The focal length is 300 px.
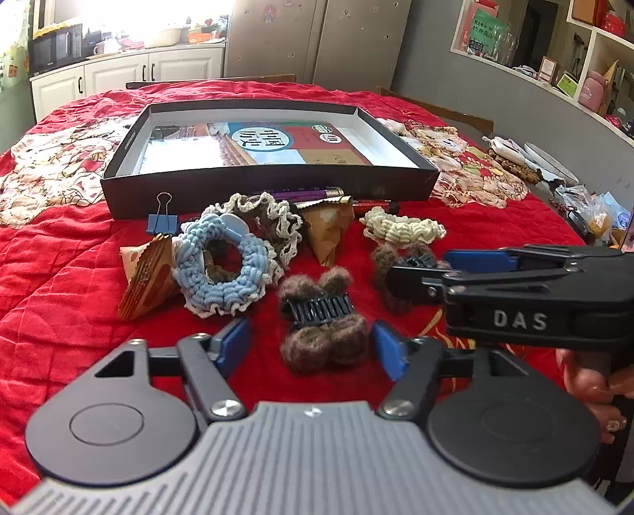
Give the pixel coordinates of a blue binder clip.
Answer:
(161, 221)

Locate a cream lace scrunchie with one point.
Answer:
(277, 221)

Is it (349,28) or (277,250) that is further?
(349,28)

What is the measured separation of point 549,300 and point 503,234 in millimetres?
259

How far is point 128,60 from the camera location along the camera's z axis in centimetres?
119.6

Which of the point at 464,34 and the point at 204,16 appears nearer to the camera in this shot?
the point at 464,34

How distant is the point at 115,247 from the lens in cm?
18.7

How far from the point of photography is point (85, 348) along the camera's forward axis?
0.419 ft

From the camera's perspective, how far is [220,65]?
142.7cm

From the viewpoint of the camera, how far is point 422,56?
1.237 metres

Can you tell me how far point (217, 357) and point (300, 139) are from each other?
1.065ft

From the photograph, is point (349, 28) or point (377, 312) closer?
point (377, 312)

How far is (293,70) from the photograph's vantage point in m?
1.272

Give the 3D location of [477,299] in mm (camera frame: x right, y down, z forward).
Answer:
(62, 18, 99)

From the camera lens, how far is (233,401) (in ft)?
0.209

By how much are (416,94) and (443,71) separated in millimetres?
231

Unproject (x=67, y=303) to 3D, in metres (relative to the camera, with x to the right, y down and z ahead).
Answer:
(-0.164, 0.034, 0.143)

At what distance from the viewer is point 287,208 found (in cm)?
19.1

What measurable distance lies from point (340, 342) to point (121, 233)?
18.8 centimetres

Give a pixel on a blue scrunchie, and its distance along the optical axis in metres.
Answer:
[220,269], 0.169 metres
